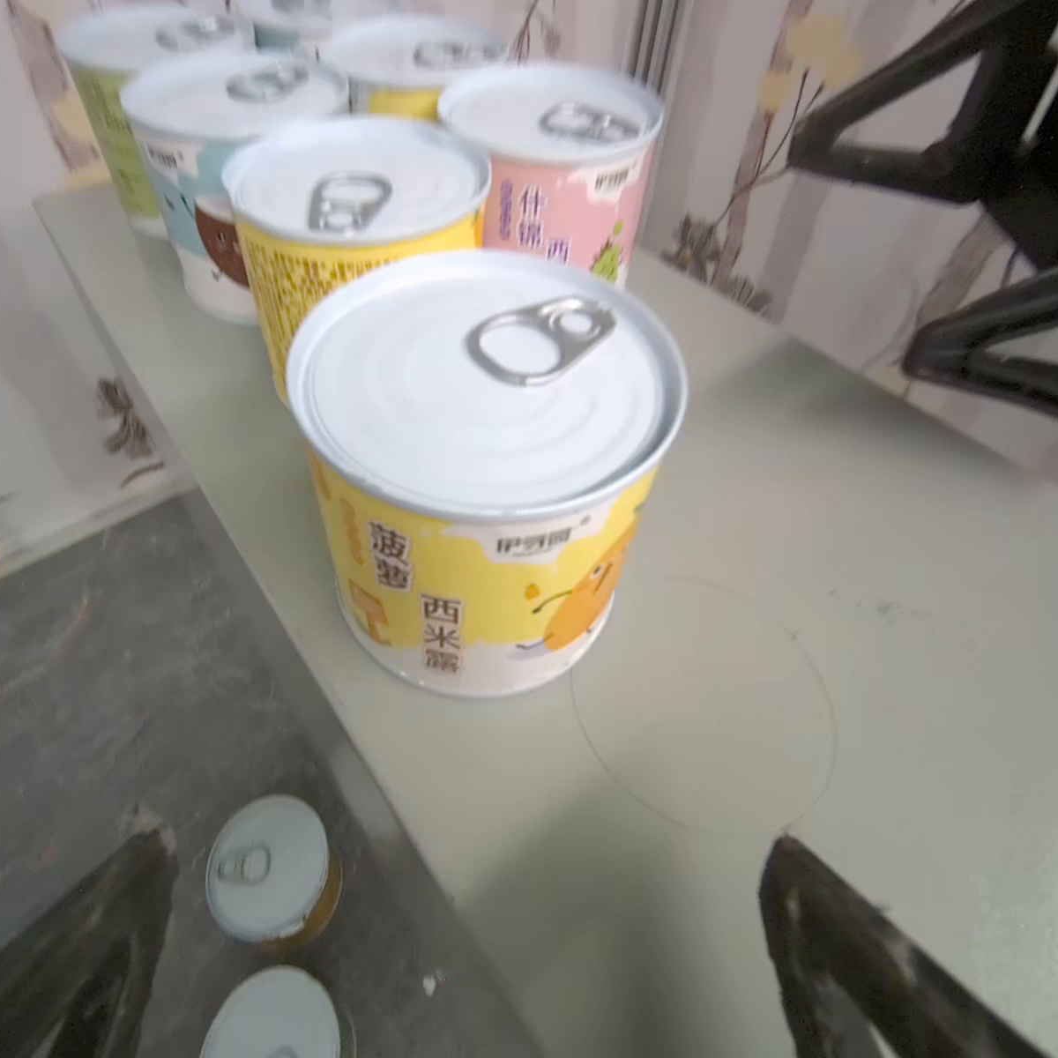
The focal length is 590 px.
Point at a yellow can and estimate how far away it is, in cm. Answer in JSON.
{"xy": [483, 477], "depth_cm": 9.8}
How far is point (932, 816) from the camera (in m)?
0.12
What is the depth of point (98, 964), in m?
0.08
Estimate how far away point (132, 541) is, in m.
0.60
